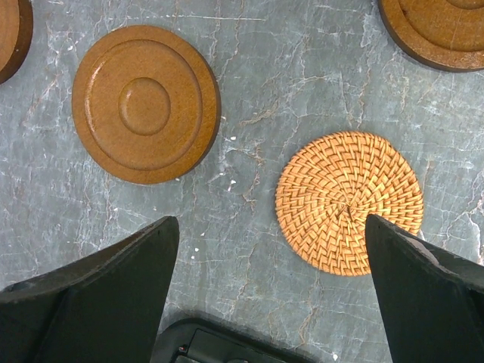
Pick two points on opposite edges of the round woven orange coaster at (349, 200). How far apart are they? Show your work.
Physical size ~ 9.7 cm
Opposite edges: (292, 247), (401, 156)
Apparent size = sqrt((401 - 292)**2 + (247 - 156)**2) = 142 px
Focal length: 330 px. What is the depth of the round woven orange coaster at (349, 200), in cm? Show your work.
Distance = focal length * physical size / apparent size = 330 * 9.7 / 142 = 22.5 cm
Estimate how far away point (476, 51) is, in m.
0.19
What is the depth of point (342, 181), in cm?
22.0
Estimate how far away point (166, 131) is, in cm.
23.1
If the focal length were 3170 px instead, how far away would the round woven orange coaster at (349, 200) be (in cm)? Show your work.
Distance = focal length * physical size / apparent size = 3170 * 9.7 / 142 = 216.5 cm
